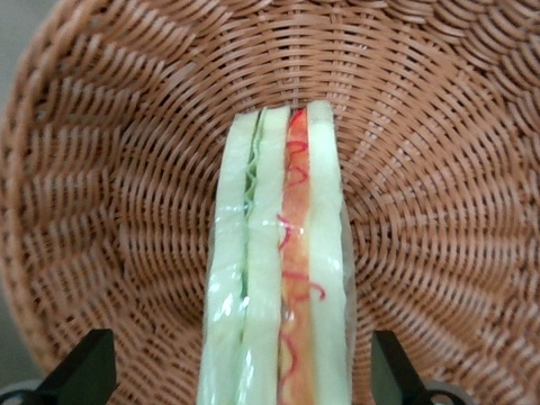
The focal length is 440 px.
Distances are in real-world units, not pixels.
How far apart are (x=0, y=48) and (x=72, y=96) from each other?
2.99 inches

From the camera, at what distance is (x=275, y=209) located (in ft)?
0.53

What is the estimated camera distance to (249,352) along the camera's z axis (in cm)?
14.2

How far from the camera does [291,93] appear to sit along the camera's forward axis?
21.3 centimetres

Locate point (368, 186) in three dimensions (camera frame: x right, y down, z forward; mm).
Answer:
(50, -8, 219)

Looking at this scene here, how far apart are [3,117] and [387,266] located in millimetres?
193

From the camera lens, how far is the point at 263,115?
0.633ft

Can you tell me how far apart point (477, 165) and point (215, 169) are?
0.13 meters

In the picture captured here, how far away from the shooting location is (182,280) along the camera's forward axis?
241 millimetres

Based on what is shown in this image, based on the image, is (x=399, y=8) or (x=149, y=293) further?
(x=149, y=293)

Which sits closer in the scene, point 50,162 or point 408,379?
point 408,379

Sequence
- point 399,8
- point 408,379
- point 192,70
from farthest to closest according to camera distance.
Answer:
point 192,70
point 399,8
point 408,379

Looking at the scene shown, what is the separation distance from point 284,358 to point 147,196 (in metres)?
0.13

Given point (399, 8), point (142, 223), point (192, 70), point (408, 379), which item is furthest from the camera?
point (142, 223)

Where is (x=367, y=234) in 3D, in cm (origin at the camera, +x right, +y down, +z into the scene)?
(5.0, 1.7, 22.6)

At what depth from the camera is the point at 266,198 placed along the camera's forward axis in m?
0.17

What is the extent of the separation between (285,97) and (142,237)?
0.11m

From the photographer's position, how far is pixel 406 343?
0.24m

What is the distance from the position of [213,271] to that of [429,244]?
12.1 cm

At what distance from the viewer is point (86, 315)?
0.754 ft

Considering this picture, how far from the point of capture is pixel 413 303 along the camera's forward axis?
0.23 meters

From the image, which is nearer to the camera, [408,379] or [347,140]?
[408,379]

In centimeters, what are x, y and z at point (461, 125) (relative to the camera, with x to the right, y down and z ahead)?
(9.1, -3.7, 20.5)
